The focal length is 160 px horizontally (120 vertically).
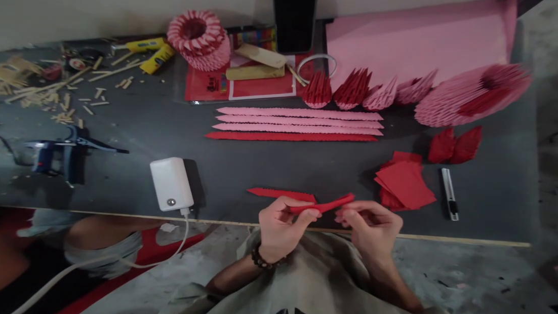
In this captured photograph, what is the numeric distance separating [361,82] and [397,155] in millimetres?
191

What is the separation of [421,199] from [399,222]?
4.19 inches

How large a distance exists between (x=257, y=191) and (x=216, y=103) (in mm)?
287

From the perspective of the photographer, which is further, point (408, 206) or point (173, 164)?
point (173, 164)

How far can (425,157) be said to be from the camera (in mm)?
315

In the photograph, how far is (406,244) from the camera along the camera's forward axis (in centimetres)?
87.4

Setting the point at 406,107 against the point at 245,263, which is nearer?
the point at 245,263

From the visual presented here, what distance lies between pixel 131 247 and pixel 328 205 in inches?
30.02

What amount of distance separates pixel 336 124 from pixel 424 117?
14.3 cm

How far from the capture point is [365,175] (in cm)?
32.0

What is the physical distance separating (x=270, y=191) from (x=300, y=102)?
0.262m

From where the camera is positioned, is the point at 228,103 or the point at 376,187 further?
the point at 228,103

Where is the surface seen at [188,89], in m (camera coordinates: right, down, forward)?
(-0.216, -0.212, 0.408)

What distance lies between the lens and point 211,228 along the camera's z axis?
1.044 metres

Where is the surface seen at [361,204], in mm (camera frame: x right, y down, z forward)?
(127, 97, 237)

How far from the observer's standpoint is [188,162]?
377 mm

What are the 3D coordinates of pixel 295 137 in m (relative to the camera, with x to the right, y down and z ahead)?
(0.035, -0.052, 0.349)

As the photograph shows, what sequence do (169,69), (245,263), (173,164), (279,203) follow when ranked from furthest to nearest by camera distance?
1. (169,69)
2. (173,164)
3. (245,263)
4. (279,203)

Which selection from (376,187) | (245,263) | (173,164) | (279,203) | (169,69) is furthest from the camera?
(169,69)

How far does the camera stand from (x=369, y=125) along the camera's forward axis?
0.332 m

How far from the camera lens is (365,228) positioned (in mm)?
213

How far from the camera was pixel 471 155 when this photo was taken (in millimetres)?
290

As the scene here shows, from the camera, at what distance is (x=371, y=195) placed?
315 mm
